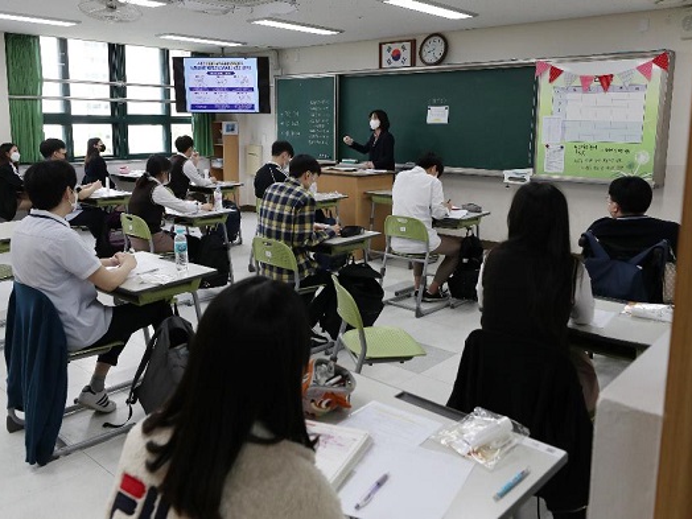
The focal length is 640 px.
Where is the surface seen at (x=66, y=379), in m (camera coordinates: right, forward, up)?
(-1.22, 2.80, -0.52)

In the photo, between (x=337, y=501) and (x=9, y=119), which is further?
(x=9, y=119)

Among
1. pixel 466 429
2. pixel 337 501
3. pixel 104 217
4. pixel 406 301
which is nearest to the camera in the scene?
pixel 337 501

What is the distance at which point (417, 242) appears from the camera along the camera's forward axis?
16.9 ft

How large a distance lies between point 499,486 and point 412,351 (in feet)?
5.10

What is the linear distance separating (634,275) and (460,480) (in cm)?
182

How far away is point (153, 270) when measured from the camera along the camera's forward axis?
11.2 ft

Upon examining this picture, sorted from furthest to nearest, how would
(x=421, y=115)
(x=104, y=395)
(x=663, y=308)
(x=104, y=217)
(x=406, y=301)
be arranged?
(x=421, y=115)
(x=104, y=217)
(x=406, y=301)
(x=104, y=395)
(x=663, y=308)

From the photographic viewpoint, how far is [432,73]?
26.1ft

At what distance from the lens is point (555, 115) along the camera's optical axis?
7027 millimetres

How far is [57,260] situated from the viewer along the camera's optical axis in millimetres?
2732

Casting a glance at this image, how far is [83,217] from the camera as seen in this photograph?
269 inches

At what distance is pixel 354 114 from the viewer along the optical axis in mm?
8905

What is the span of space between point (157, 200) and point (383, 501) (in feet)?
15.0

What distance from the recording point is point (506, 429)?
1601mm

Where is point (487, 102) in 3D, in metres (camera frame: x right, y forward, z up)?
(1.67, 7.53, 1.85)

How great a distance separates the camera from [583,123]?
6.85m

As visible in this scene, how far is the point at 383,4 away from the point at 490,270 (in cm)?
484

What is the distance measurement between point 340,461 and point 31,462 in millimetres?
1963

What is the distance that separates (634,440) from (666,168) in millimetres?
6691

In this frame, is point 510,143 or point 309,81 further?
point 309,81

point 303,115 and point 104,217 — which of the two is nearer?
point 104,217

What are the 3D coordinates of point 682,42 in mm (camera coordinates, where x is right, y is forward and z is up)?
(3265, 6193, 2104)
